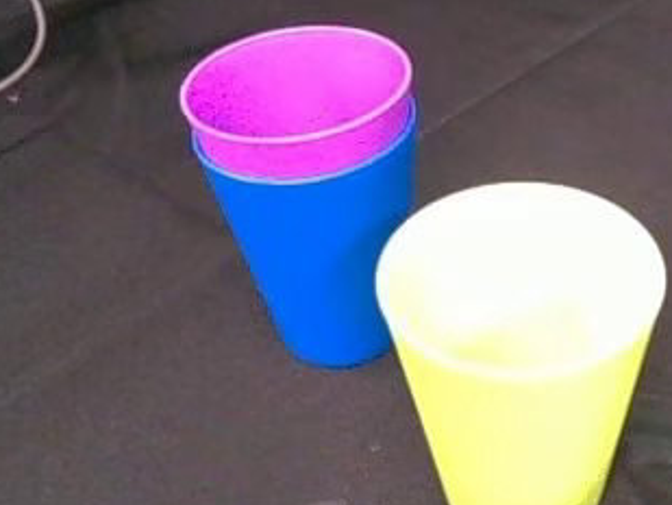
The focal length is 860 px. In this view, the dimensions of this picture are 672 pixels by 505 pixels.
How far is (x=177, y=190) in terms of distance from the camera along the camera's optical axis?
1.232ft

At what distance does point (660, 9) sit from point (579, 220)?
0.297m

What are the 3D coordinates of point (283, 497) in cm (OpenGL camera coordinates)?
(-1.4, -7.0, -25.1)

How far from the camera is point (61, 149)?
16.29 inches

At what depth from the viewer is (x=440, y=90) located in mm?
412

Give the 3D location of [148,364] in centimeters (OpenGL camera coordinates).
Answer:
(-6.2, -3.8, -30.0)

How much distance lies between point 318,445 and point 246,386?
0.117ft

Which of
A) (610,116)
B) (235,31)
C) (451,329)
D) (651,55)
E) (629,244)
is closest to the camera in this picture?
(629,244)

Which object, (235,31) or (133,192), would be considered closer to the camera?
(133,192)

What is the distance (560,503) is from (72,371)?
0.571ft

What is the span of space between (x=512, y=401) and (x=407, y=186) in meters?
0.095

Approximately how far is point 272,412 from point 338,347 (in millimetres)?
29

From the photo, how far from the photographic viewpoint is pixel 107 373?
300 millimetres

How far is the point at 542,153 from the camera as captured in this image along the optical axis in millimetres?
361

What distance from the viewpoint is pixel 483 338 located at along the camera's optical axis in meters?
0.225

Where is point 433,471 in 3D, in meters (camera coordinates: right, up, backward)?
(0.029, -0.064, -0.249)

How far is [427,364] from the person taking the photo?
174 millimetres

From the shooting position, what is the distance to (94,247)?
354 mm

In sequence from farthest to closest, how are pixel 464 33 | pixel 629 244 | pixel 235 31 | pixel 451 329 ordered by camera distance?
pixel 235 31 > pixel 464 33 > pixel 451 329 > pixel 629 244

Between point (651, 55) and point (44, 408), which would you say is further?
point (651, 55)

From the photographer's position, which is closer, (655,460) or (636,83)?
(655,460)

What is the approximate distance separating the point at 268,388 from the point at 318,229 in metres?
0.070

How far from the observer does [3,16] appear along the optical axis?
0.537m
